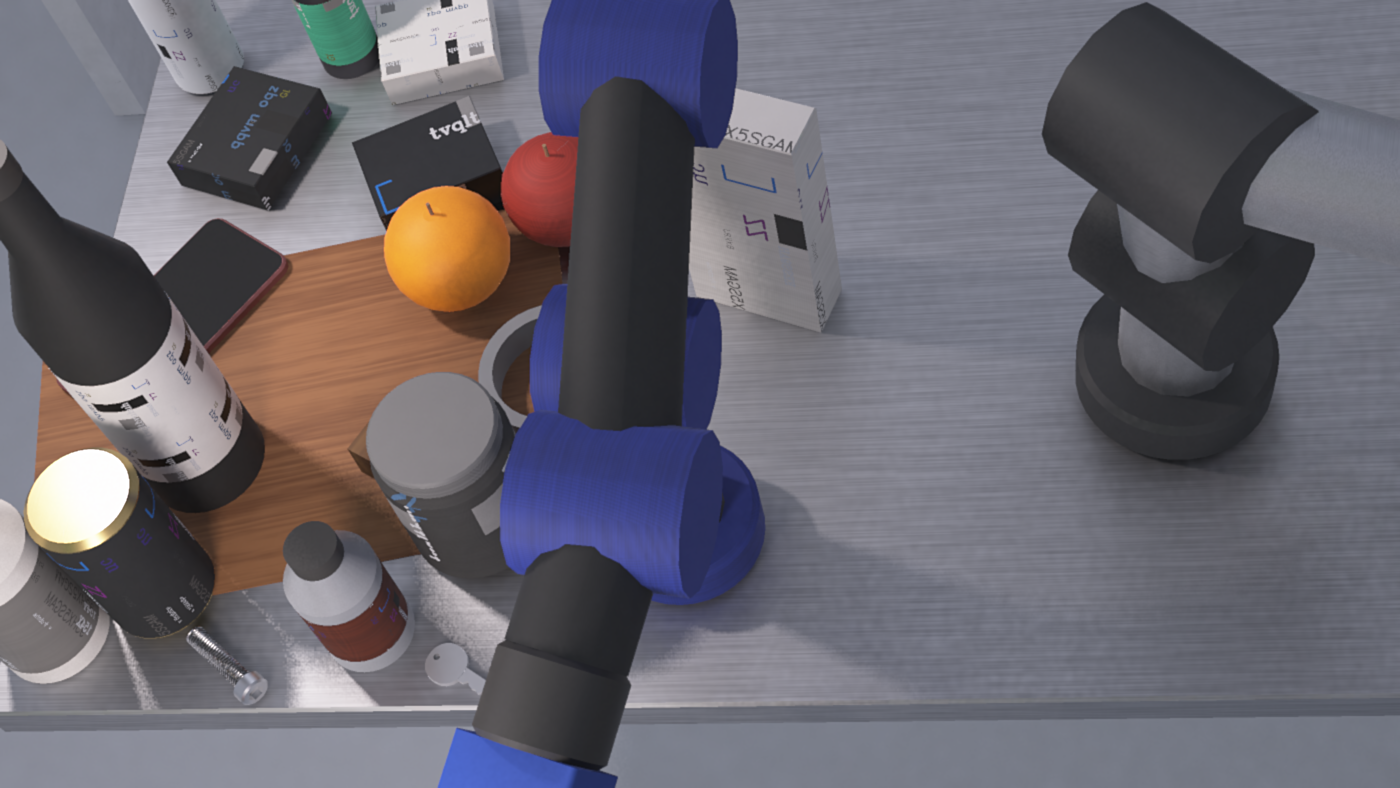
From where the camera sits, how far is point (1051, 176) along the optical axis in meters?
1.168

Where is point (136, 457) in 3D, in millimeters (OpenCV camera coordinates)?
(-333, 38, 1072)

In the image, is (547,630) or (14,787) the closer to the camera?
(547,630)

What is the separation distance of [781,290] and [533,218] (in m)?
0.168

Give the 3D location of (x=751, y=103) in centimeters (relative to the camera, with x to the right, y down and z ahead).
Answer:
(2.9, -16.1, 100.6)

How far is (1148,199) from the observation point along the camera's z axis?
0.839m

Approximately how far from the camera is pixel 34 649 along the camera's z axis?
104.4 cm

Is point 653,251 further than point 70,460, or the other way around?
point 70,460

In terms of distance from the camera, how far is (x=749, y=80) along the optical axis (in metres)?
1.248

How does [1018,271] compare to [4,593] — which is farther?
[1018,271]

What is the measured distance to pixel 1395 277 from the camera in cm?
109.1

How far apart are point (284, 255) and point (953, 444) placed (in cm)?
47.3

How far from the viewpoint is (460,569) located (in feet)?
3.475

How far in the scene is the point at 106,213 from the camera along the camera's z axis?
251.9 cm

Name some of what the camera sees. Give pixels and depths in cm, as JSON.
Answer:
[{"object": "jar", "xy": [444, 469], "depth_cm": 98.5}, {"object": "box", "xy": [765, 215], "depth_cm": 104.5}]

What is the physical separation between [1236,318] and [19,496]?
177.3cm

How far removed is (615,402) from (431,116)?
0.511 m

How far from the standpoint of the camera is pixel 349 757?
2.035 metres
